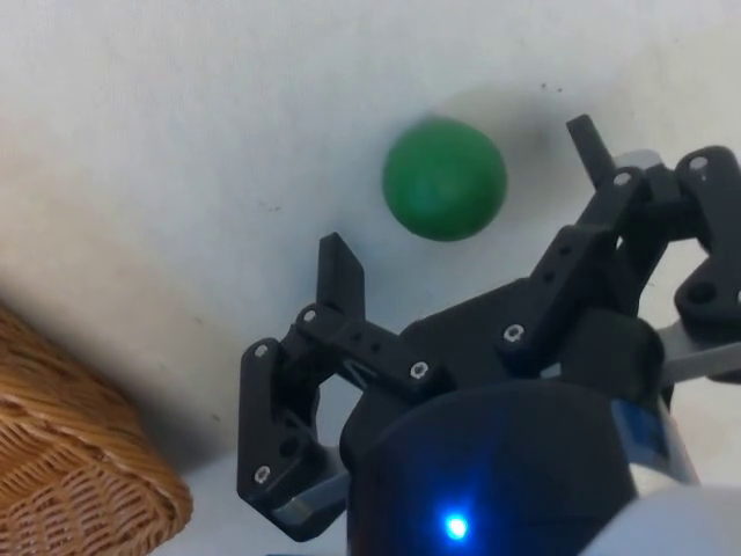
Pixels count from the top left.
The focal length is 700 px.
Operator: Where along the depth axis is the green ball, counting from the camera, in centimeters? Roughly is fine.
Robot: around 23 cm
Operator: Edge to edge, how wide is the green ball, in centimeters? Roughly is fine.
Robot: around 4 cm
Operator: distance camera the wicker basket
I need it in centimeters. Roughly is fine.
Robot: around 36 cm
